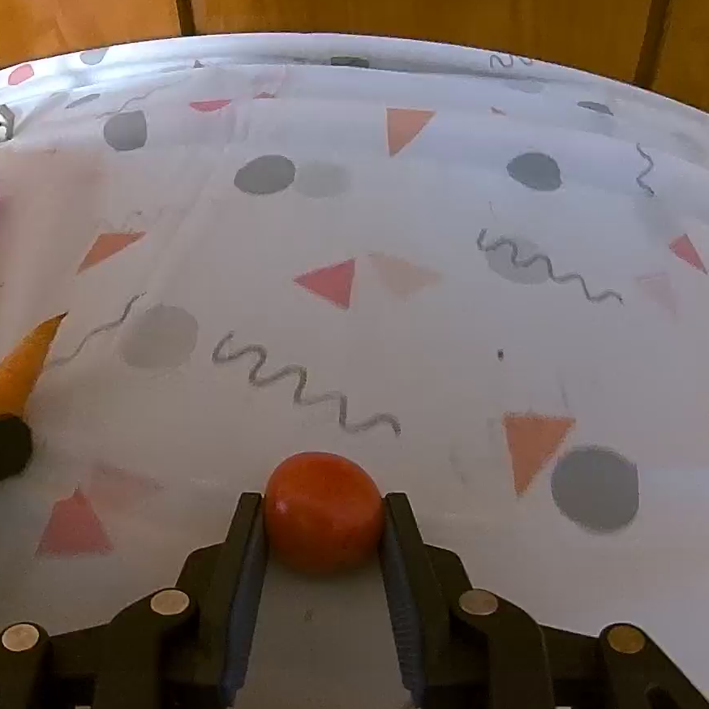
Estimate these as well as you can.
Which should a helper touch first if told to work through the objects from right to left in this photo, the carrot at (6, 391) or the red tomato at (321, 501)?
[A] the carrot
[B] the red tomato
[B] the red tomato
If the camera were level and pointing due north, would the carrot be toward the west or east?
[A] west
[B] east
[A] west
